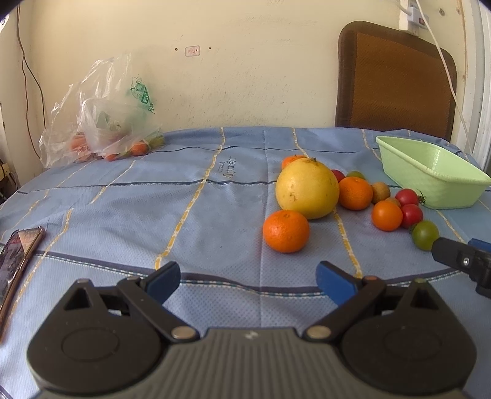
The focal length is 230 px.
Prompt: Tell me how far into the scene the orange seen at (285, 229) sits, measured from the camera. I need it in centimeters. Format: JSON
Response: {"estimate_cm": 17.6}

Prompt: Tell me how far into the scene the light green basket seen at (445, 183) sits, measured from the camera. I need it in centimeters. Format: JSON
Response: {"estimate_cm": 19.5}

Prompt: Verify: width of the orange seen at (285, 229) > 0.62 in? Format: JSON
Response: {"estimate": true}

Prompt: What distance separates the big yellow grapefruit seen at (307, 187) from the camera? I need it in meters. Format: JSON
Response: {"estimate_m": 0.198}

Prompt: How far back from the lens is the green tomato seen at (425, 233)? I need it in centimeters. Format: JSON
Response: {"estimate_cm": 16.8}

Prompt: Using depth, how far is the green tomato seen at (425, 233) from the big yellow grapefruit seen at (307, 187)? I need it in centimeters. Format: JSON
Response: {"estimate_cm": 12.4}

